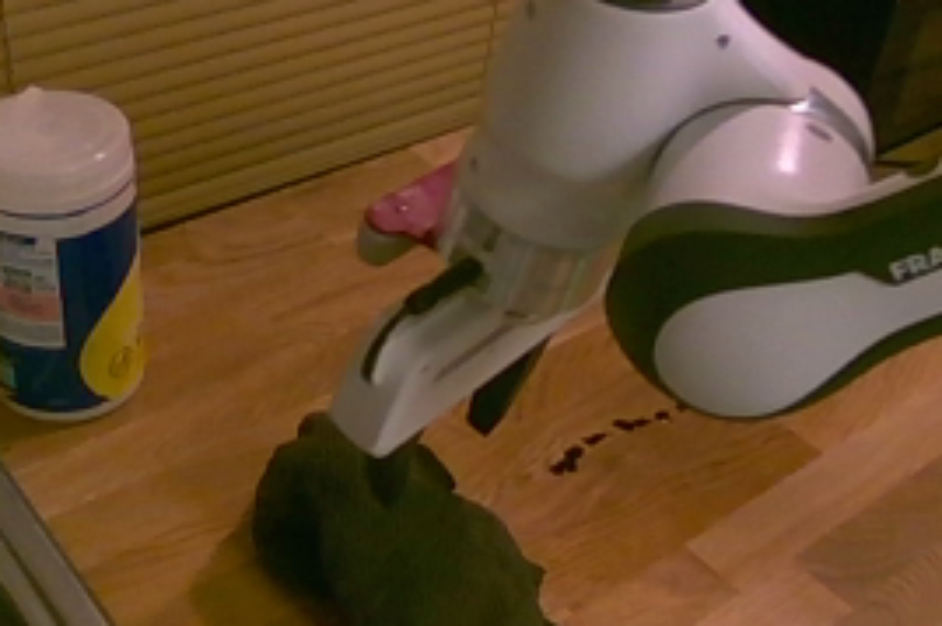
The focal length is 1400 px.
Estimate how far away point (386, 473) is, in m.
0.770
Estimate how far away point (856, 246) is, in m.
0.509
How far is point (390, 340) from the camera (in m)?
0.635
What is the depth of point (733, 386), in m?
0.542
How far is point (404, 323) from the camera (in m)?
0.635
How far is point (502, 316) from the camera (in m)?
0.681
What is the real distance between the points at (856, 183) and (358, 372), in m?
0.246
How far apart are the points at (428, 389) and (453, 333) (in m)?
0.035
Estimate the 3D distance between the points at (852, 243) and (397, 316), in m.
0.226
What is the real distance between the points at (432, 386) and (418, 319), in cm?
4.3
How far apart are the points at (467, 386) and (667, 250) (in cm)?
20.1
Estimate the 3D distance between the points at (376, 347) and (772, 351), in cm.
20.1
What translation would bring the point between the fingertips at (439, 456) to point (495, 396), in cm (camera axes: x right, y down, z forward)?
3.3, -3.4, 0.9
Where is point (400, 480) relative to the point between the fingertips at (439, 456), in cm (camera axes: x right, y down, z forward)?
-2.1, 0.4, -5.4
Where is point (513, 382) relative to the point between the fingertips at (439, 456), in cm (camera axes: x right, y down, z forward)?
4.3, -4.4, -0.6
